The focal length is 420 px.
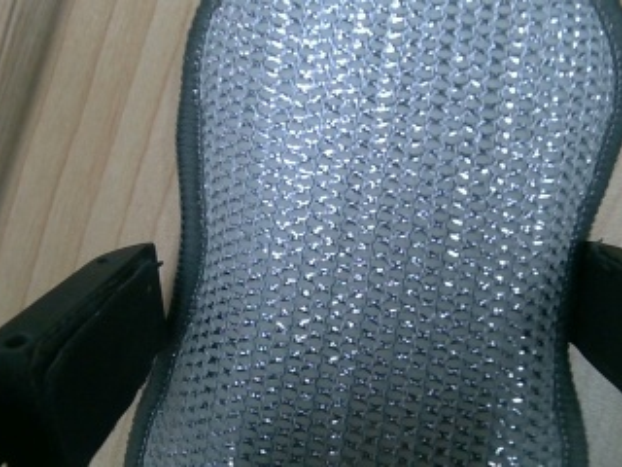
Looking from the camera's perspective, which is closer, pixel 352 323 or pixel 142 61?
pixel 352 323

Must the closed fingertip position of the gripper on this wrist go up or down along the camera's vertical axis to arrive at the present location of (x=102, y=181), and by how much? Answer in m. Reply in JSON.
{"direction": "up", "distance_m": 0.021}

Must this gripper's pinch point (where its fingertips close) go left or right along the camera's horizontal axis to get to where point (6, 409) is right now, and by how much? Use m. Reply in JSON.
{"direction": "left", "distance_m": 0.052}

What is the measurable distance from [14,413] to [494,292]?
0.078 metres

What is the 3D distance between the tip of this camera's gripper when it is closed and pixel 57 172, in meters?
0.084

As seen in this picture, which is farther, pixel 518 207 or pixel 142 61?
pixel 142 61

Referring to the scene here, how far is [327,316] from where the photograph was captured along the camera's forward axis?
79 millimetres

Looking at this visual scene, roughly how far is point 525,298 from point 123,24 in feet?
0.388

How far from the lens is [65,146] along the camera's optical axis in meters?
0.114

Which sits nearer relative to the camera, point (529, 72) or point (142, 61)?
point (529, 72)

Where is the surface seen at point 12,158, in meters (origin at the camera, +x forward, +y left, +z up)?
(0.115, 0.081, 0.020)

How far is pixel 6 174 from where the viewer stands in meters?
0.115

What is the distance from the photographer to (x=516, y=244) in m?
0.079

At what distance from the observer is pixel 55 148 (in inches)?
4.49

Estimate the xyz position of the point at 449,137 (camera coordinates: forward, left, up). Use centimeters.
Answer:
(7.9, -2.6, 1.8)

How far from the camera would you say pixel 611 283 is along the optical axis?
0.245 ft

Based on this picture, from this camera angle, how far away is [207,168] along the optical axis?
0.086 m

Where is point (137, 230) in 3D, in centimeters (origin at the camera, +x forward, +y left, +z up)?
(11.2, 4.6, 0.1)

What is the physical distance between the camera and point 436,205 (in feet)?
0.259

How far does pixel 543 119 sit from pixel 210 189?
0.216 ft

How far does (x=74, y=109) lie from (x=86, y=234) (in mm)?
33

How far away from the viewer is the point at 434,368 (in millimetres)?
79

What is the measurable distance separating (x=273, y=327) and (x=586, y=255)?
6.2 centimetres

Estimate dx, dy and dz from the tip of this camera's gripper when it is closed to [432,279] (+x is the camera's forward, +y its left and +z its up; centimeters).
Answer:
(-3.4, -1.1, -0.1)
